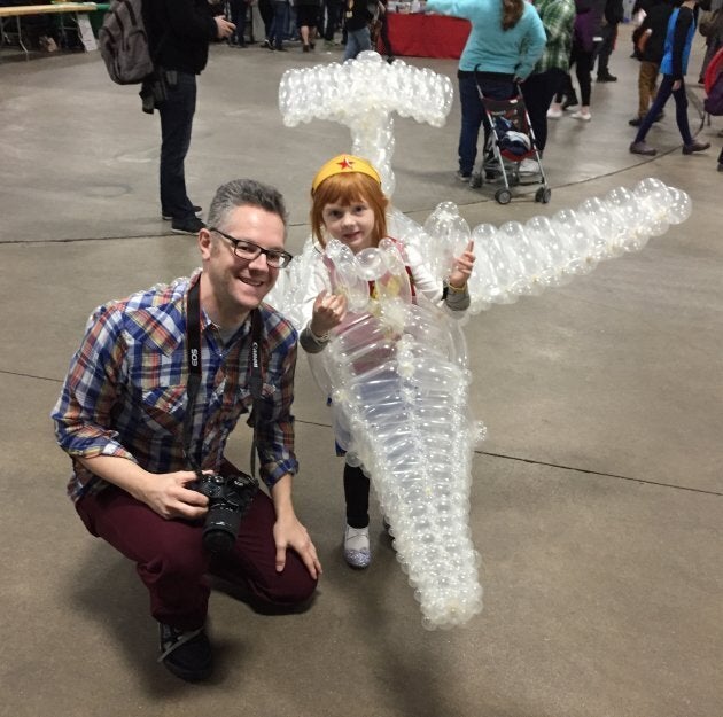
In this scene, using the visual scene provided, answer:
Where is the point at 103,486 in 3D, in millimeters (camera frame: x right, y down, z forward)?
(-609, 304, 1799)

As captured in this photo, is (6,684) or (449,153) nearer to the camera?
(6,684)

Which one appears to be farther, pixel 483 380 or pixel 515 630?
pixel 483 380

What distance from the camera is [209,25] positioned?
3977mm

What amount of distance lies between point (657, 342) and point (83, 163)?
14.4 feet

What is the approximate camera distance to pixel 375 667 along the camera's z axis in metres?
1.85

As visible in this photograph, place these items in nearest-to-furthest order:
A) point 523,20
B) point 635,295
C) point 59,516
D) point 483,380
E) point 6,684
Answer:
point 6,684
point 59,516
point 483,380
point 635,295
point 523,20

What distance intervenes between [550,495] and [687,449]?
2.10 feet

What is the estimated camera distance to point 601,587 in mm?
2125

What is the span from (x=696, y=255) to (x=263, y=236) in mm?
3854

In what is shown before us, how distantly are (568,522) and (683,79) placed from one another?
18.0 ft

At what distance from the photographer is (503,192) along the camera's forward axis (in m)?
5.34

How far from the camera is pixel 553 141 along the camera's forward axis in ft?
23.8

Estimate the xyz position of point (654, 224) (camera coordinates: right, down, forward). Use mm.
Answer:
(902, -413, 2344)

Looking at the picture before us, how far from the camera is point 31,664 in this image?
1.78m

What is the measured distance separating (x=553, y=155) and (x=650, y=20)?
1757 mm

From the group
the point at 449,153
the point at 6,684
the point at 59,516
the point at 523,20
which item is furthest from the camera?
the point at 449,153

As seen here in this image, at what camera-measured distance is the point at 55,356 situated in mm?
3070

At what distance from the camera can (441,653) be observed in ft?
6.22

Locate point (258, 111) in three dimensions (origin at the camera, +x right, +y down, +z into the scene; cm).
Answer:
(-104, -251, 773)

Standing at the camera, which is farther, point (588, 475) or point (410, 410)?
point (588, 475)

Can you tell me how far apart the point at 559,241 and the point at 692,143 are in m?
5.59

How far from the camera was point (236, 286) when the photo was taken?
1617 millimetres
